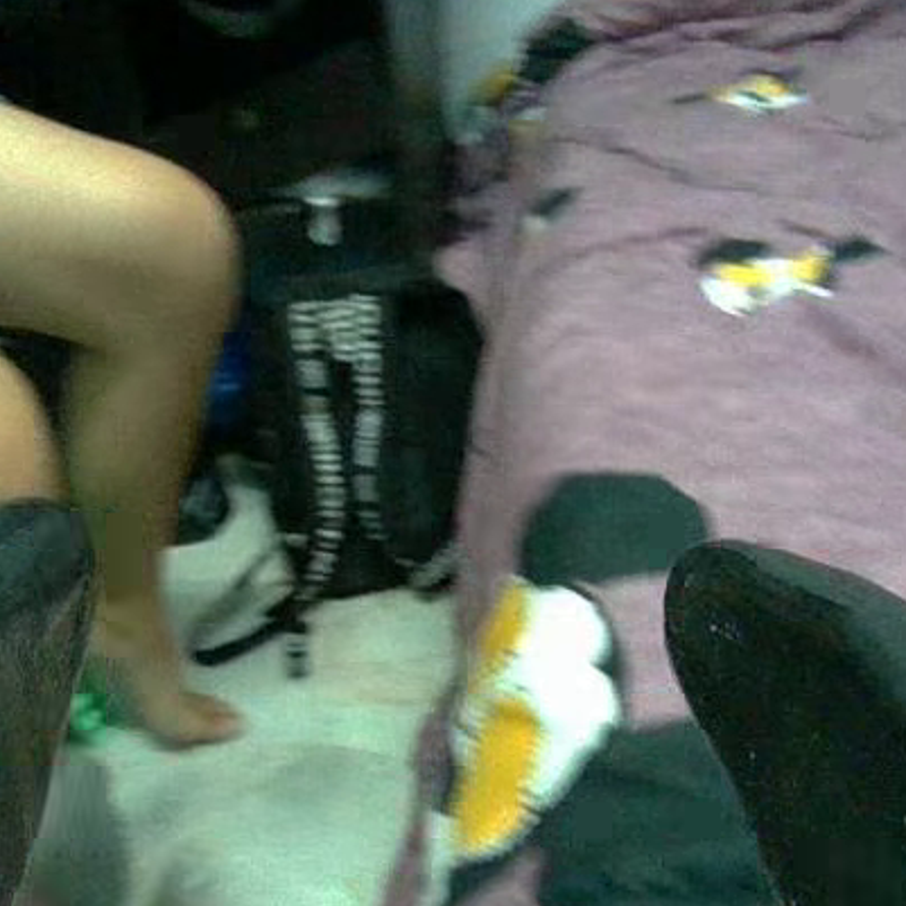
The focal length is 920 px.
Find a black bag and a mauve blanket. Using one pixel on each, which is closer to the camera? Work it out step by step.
Black bag: pixel (364, 349), depth: about 98.5 cm
Mauve blanket: pixel (857, 428), depth: about 47.5 cm
Compare the depths: 47.5 < 98.5
Closer: mauve blanket
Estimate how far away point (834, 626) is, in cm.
7.5
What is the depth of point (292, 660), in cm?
101.4
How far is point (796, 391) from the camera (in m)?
0.514
